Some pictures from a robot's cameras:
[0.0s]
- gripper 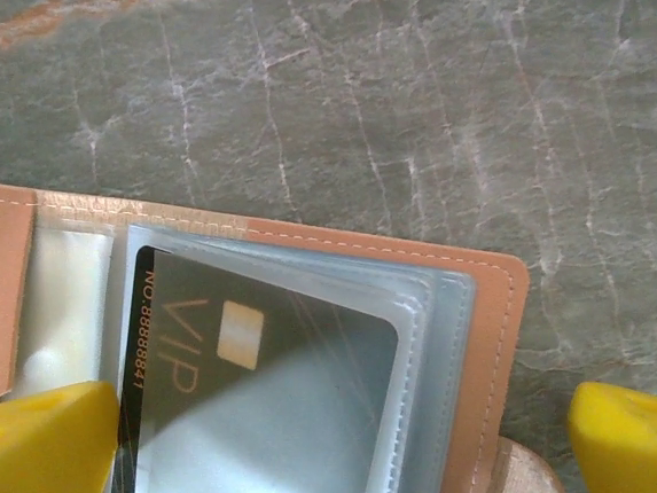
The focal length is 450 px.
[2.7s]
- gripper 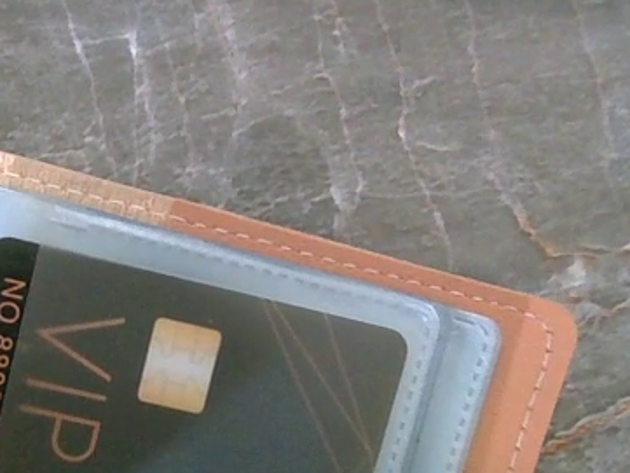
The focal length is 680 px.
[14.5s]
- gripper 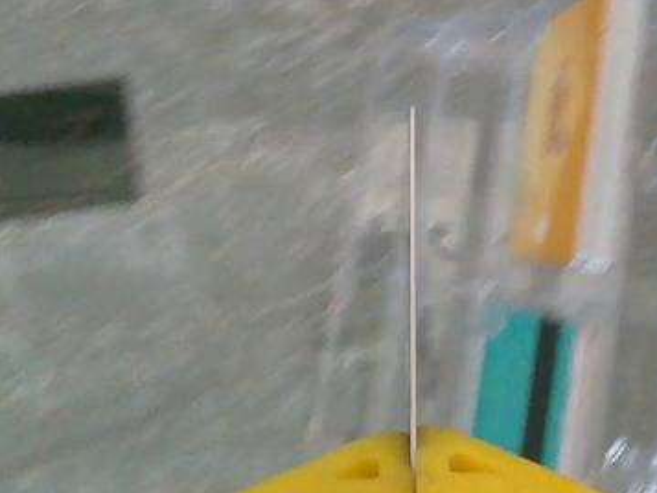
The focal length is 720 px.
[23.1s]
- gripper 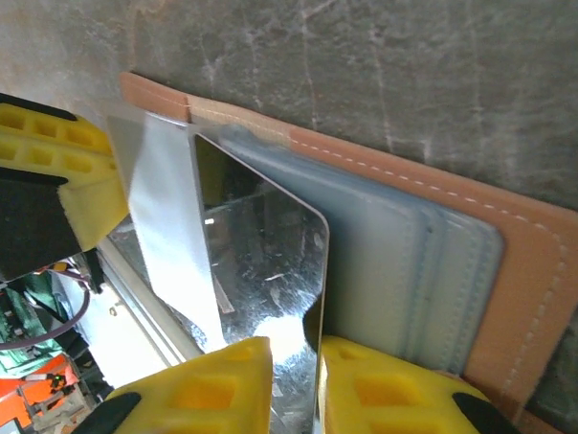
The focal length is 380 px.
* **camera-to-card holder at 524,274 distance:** 59 millimetres
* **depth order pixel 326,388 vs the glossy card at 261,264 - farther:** The glossy card at 261,264
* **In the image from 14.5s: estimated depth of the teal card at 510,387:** 228 millimetres
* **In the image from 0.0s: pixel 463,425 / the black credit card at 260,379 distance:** 48 millimetres
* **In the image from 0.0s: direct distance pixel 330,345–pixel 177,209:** 43 millimetres
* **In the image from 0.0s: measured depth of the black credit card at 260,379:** 87 millimetres
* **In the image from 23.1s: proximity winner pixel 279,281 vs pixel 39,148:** Pixel 279,281
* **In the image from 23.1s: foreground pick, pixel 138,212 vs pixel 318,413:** Pixel 318,413
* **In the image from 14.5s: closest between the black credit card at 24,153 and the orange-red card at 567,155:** The orange-red card
